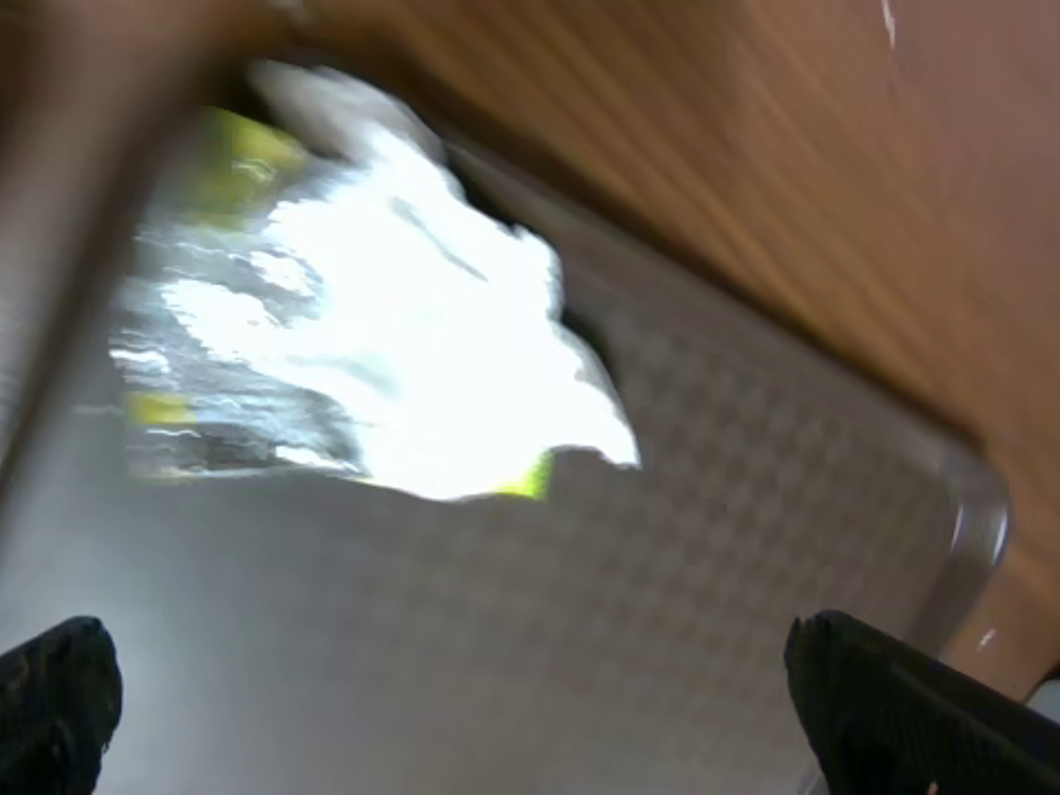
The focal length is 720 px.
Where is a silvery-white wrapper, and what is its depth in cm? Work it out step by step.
Pixel: (343, 327)
Opposite edges: (368, 479), (396, 103)
Size in pixels = √((396 − 368)² + (479 − 103)²) = 377 px
Actual size ≈ 10.3 cm
Depth = focal length × actual size ÷ size in pixels = 720 × 10.3 ÷ 377 = 19.7 cm
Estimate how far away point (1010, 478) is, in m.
0.346
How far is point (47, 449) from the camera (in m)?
0.200
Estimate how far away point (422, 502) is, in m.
0.244
